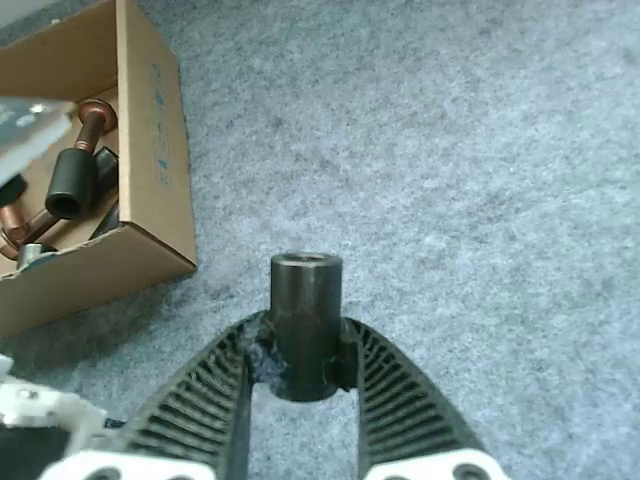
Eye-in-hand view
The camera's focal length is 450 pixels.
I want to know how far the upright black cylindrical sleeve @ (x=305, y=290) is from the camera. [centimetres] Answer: 10.5 centimetres.
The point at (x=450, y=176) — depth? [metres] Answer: 0.198 metres.
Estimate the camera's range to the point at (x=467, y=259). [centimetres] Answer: 18.0 centimetres.
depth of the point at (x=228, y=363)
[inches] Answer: 4.0 inches.
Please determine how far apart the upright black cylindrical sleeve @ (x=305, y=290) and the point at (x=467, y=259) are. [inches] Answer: 3.8 inches.
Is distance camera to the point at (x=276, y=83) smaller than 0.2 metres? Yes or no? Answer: No.
